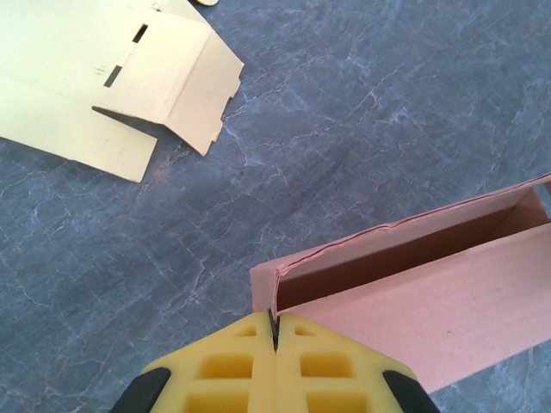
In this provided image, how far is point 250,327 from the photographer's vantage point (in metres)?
0.082

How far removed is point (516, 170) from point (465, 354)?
25.0 cm

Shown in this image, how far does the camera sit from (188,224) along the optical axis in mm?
227

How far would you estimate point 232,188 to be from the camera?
0.797 ft

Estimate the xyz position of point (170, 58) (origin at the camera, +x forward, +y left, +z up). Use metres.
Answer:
(0.245, 0.073, 0.109)

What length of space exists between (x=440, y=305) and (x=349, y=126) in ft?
0.647

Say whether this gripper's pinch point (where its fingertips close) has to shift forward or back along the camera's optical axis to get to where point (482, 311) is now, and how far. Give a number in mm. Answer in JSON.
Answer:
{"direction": "forward", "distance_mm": 24}

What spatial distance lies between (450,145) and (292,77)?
0.151 m

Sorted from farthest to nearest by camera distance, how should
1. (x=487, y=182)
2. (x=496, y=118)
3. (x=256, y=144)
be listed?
(x=496, y=118) → (x=487, y=182) → (x=256, y=144)

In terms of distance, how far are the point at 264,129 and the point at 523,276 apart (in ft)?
0.642

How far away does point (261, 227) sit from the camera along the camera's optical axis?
234mm

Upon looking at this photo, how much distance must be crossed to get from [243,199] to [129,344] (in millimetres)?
115

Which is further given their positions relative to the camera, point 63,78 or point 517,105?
point 517,105

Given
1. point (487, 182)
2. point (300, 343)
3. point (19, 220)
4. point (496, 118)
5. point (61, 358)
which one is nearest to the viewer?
point (300, 343)

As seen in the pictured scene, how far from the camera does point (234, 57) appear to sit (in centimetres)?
27.8

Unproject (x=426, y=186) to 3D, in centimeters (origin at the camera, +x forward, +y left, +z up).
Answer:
(27.1, -12.5, 1.7)

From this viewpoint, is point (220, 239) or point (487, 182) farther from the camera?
point (487, 182)

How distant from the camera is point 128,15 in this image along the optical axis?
10.05 inches

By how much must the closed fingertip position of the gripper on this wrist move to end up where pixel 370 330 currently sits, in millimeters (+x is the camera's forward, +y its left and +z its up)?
(15, -31, -5)

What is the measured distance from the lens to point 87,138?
219 mm

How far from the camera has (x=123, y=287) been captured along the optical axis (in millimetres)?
203

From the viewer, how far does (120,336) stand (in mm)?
192

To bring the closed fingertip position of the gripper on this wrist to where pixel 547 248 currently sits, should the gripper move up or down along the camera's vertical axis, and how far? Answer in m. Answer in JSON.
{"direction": "up", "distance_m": 0.019}

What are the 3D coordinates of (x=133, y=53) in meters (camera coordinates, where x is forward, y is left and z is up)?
(0.242, 0.100, 0.111)

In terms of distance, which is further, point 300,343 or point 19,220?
point 19,220

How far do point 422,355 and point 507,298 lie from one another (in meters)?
0.041

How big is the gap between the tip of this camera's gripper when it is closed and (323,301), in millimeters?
24
